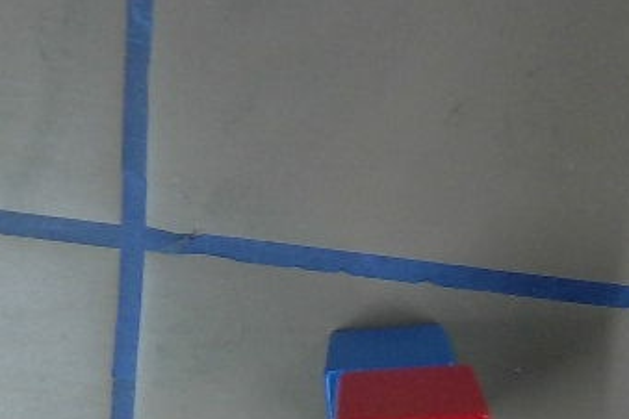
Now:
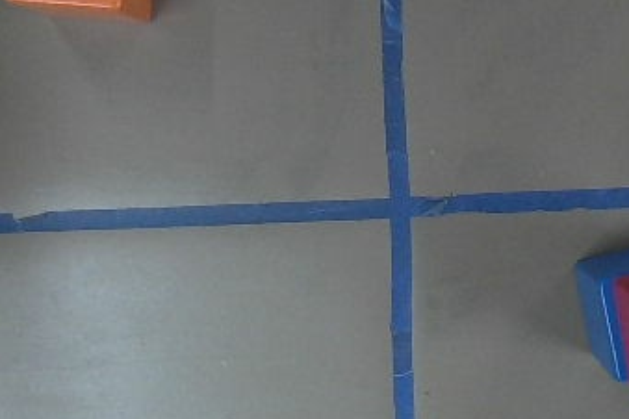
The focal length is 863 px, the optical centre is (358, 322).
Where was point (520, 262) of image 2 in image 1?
[267, 322]
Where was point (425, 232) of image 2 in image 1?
[161, 271]
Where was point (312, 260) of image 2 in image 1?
[23, 282]
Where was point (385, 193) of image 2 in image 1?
[116, 218]
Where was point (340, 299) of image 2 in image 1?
[53, 331]
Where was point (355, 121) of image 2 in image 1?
[86, 128]
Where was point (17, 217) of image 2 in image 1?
out of view
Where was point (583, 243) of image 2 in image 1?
[342, 312]
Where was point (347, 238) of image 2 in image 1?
[67, 263]
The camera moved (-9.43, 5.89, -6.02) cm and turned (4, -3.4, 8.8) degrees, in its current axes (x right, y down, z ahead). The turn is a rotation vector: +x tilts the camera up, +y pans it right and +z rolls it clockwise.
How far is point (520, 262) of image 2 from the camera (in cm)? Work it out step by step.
Same point in image 1: (267, 322)
Lens distortion: small
Corrected for the turn = (267, 322) rotated by (-4, 3.4, -8.8) degrees = (324, 392)
Parallax in x = 324 - 520 = -196 px
Pixels from centre = 324 - 358 = -34 px
Depth = (focal length × move right - pixels from centre × move ahead) / parallax = (863 × (-9.43) - (-34) × (-6.02)) / (-196) = (-8138.09 - 204.68) / (-196) = -8342.77 / (-196) = 42.6 cm
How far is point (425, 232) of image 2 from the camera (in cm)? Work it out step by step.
Same point in image 1: (161, 271)
Lens distortion: small
Corrected for the turn = (161, 271) rotated by (-4, 3.4, -8.8) degrees = (213, 358)
Parallax in x = 213 - 425 = -212 px
Pixels from centre = 213 - 358 = -145 px
Depth = (focal length × move right - pixels from centre × move ahead) / parallax = (863 × (-9.43) - (-145) × (-6.02)) / (-212) = (-8138.09 - 872.9) / (-212) = -9010.99 / (-212) = 42.5 cm
